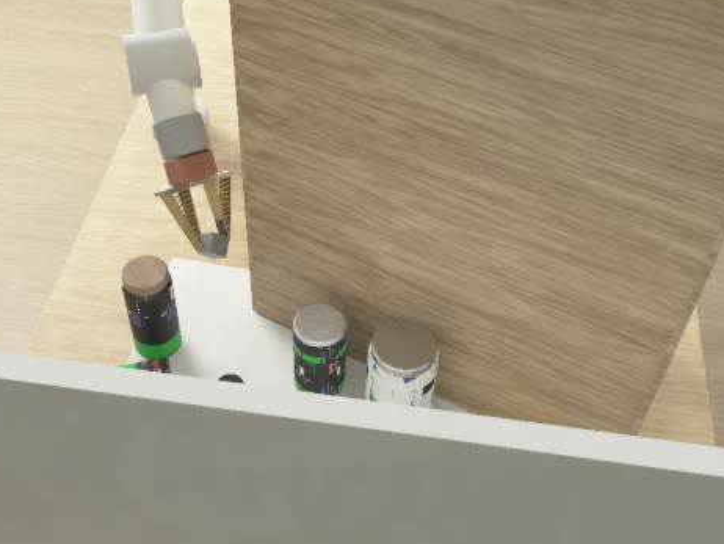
[request] Estimate the distance that separates the can at <320, 350> and the jar at <151, 308>.
A: 21.8cm B: 33.8cm
[reply] A
[request] Could you estimate how far the jar at <151, 308> is from the camera?
A: 65.1cm B: 119.8cm
[reply] B
[request] What's the straight distance from the point at <530, 455> over to the point at <285, 126>?
A: 33.8cm B: 56.7cm
[reply] B
[request] What's the 3D distance the point at <28, 206> to the point at <459, 389>?
A: 74.0cm B: 152.9cm
[reply] B
[request] Estimate how far from the lens the point at <411, 170> is.
A: 53.8cm B: 100.8cm C: 28.7cm
[reply] B
[request] Which of the point at <28, 206> or the point at <422, 397> is the shorter distance from the camera?
A: the point at <422, 397> B: the point at <28, 206>
[reply] A
